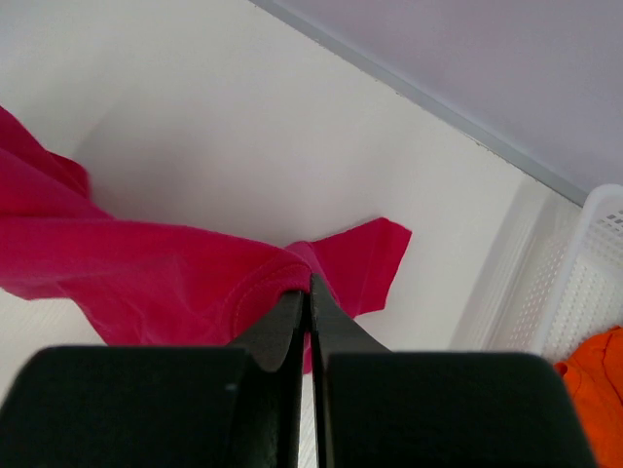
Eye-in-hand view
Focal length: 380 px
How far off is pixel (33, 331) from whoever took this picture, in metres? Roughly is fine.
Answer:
Roughly 0.40 metres.
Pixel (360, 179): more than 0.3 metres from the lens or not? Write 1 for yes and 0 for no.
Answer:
1
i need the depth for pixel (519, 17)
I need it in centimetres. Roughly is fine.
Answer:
Roughly 38 centimetres.
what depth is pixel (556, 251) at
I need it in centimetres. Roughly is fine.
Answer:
Roughly 44 centimetres.
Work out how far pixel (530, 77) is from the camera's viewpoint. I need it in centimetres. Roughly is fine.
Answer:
Roughly 43 centimetres.
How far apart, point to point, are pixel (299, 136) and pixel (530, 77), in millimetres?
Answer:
Roughly 278 millimetres.
